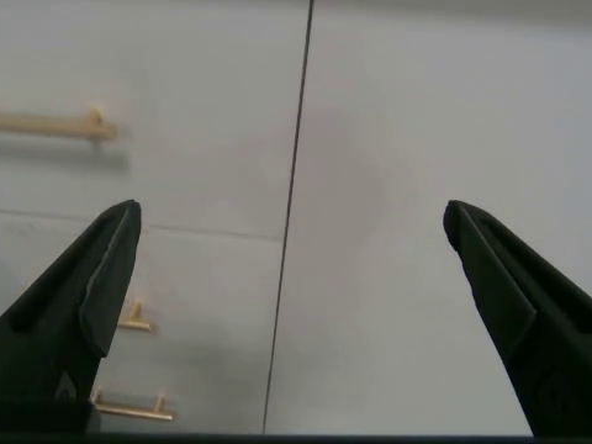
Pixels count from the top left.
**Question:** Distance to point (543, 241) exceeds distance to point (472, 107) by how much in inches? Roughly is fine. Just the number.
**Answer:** 4

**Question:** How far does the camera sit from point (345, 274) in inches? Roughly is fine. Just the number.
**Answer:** 17

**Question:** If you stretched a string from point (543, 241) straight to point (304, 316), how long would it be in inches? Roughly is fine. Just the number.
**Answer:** 10

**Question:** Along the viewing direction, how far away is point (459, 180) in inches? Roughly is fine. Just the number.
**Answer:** 14

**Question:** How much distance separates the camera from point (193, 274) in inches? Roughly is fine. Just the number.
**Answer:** 17

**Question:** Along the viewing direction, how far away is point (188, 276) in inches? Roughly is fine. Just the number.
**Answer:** 17

